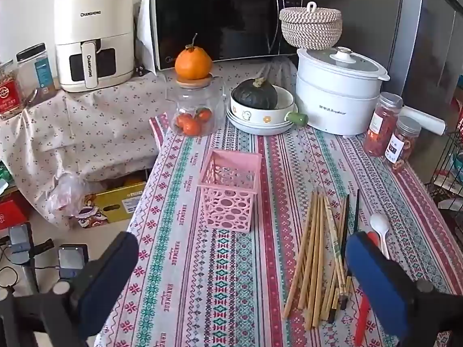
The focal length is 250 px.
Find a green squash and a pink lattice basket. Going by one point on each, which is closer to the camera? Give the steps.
Green squash: pixel (255, 93), depth ≈ 52.6 cm
Pink lattice basket: pixel (228, 204), depth ≈ 32.9 cm
Depths: 32.9 < 52.6
Closer: pink lattice basket
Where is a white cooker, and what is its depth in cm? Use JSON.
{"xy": [338, 84], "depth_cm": 48.9}
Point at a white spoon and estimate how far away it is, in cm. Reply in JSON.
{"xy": [379, 222], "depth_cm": 36.6}
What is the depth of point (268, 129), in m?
0.540
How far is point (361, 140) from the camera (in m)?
0.578
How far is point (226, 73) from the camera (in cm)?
71.4
